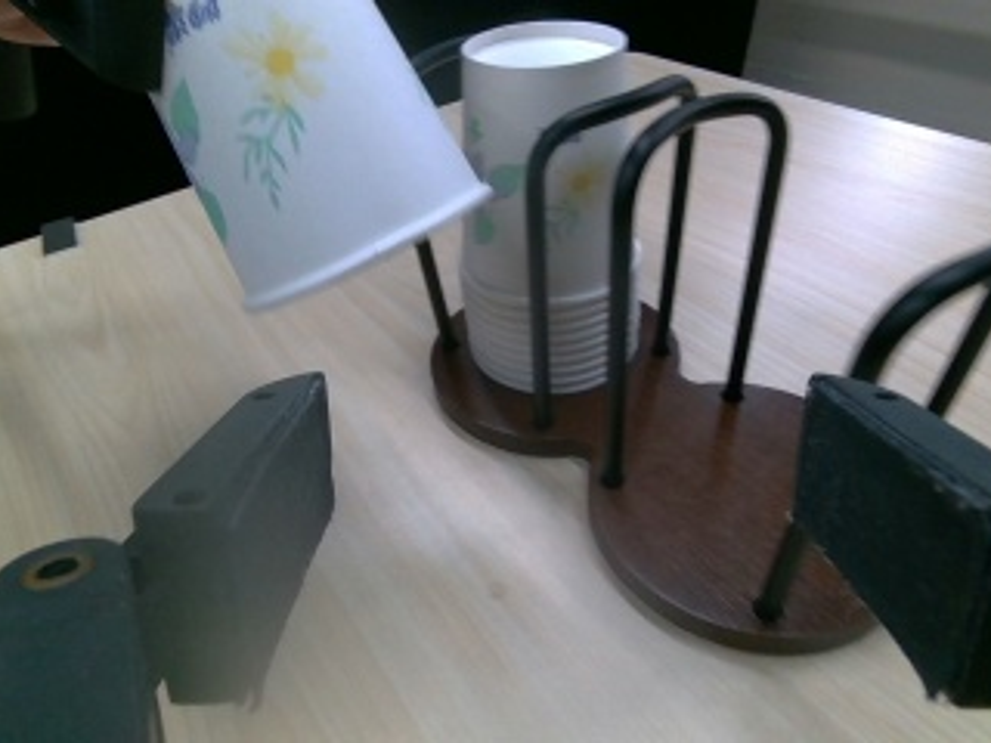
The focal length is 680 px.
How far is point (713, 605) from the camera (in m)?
0.196
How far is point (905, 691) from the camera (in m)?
0.184
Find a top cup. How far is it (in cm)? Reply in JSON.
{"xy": [543, 69], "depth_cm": 19.9}
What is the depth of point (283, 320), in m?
0.348
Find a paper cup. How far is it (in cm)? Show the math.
Location: (329, 171)
Endpoints: (188, 170), (411, 69)
Size in the image = √((411 - 188)² + (170 - 69)²) = 245 px
Physical size ≈ 5.5 cm
Depth = focal length · physical size / size in the image = 680 · 5.5 / 245 = 15.3 cm
